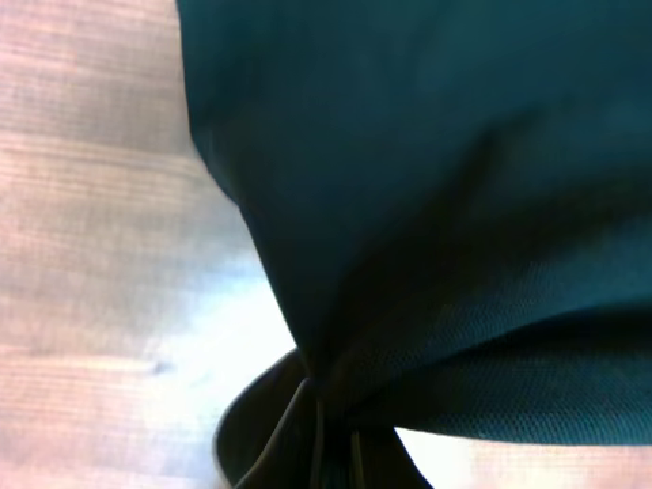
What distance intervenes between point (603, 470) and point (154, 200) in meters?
0.45

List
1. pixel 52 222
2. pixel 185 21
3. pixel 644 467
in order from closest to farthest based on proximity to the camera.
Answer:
pixel 185 21
pixel 52 222
pixel 644 467

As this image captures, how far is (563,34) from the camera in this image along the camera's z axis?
0.815ft

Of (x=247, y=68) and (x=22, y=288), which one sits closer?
(x=247, y=68)

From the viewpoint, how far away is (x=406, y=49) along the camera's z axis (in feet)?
0.83

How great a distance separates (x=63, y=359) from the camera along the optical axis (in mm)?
341

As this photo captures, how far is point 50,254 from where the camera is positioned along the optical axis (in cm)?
30.9

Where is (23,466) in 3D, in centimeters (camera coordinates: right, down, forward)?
(-25.9, 19.0, 38.2)

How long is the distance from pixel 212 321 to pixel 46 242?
4.88 inches

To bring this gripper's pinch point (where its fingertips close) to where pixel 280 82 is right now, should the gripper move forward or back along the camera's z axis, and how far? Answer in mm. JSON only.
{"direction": "forward", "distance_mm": 168}

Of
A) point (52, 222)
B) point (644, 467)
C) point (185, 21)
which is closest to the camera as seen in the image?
point (185, 21)

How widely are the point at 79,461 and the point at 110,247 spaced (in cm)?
20.7

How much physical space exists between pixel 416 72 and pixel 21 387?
37.4cm

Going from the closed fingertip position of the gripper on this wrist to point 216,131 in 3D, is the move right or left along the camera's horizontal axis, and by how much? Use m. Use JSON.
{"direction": "left", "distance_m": 0.069}

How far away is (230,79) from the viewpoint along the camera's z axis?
0.27 m

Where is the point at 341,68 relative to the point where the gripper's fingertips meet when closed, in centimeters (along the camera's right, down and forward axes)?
(0.7, -13.7, 16.3)

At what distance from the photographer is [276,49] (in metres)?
0.26

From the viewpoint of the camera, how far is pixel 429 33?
249mm

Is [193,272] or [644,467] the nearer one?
[193,272]

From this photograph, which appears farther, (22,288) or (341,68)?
(22,288)

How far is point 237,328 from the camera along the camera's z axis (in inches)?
13.10

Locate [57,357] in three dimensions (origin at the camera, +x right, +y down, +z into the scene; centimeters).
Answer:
(-20.5, 8.7, 34.1)

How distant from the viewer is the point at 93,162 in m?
0.29

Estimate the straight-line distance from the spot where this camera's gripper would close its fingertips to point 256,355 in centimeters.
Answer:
25.8

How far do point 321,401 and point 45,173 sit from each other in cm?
28.4

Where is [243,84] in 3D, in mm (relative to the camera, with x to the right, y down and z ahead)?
(-49, -96, 266)

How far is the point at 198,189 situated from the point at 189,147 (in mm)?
28
